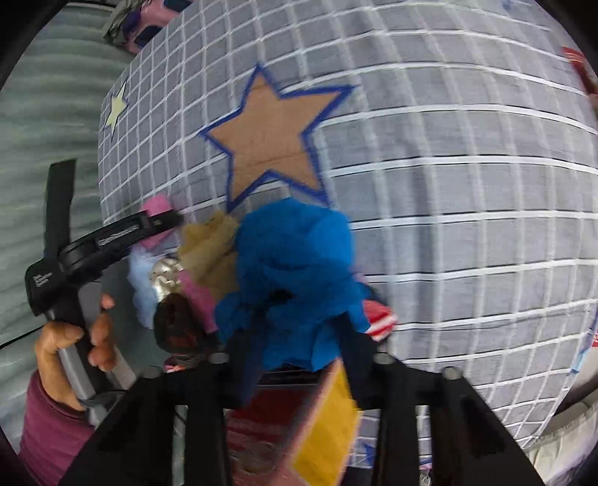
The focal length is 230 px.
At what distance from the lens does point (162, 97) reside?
0.214 metres

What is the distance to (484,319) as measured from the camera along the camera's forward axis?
0.457 ft

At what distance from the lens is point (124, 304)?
0.254 m

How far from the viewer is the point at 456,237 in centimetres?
13.9

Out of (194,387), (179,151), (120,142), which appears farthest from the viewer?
(120,142)

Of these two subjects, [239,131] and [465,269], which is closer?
[465,269]

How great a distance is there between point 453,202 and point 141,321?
0.383 m

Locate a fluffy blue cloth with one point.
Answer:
(295, 269)

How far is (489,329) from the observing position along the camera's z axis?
5.44 inches

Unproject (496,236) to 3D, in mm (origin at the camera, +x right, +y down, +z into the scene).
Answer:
(145, -14, 125)

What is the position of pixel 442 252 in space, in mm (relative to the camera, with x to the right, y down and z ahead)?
(103, -2, 146)

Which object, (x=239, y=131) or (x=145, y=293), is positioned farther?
(x=145, y=293)

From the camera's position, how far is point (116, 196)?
298mm

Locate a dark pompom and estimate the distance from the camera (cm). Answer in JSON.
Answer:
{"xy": [176, 318], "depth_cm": 17.4}

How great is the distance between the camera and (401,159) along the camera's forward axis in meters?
0.143

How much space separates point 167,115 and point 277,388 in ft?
1.067

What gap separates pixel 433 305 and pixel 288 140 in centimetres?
17.5

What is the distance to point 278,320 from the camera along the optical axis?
118 millimetres

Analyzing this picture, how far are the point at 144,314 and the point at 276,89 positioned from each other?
30.9 centimetres
